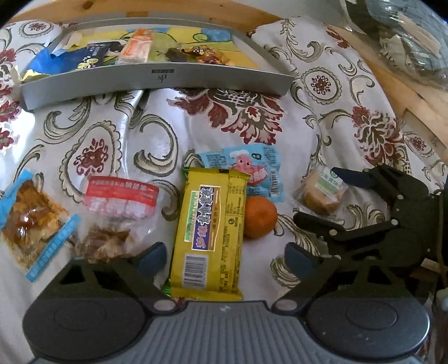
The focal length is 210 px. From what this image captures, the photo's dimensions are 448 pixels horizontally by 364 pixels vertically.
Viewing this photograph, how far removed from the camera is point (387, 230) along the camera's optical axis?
0.453 ft

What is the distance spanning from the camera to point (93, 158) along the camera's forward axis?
147 mm

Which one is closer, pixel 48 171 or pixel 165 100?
pixel 48 171

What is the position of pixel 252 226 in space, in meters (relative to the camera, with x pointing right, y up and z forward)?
(0.022, -0.026, 0.168)

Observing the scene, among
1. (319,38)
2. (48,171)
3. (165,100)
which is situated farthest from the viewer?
(319,38)

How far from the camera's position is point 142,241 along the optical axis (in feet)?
0.417

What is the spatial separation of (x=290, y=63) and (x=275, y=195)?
0.240 m

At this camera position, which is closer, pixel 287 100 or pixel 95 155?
pixel 95 155

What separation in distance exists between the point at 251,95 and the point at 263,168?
0.341 ft

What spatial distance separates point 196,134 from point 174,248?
113mm

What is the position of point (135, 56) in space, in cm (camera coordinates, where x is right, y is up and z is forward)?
(-10.4, 15.9, 18.3)

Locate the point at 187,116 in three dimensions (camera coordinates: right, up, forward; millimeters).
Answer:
(-40, 80, 201)

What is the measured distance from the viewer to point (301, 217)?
7.38 inches

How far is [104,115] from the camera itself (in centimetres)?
17.3

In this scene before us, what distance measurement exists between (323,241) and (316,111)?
218mm

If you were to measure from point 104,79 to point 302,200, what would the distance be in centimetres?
24.9

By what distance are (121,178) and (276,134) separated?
0.171 meters

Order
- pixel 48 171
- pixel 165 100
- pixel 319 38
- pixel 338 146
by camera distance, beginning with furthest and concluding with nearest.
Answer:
pixel 319 38 > pixel 338 146 > pixel 165 100 > pixel 48 171

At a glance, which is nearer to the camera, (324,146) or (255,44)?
(324,146)

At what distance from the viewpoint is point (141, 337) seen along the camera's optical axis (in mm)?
43

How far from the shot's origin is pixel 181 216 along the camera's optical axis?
156 millimetres

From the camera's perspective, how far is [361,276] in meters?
0.068

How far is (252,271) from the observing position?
15.4cm
